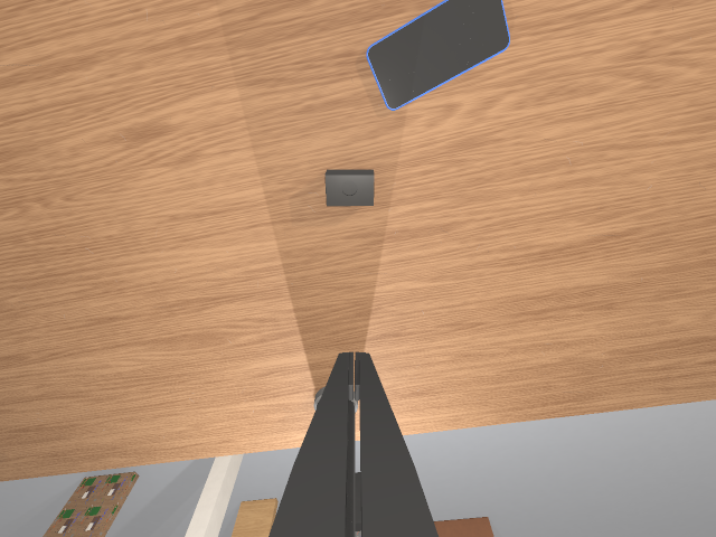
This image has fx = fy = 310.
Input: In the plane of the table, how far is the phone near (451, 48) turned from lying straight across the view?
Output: About 27°.
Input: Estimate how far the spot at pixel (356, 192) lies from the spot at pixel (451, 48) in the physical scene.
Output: About 19.2 centimeters.
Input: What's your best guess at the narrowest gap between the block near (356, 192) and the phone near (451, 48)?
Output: About 7.5 centimeters.
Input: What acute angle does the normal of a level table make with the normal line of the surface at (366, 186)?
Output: About 0°.
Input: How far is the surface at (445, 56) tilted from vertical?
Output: About 90°.
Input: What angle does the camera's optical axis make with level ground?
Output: About 60°.
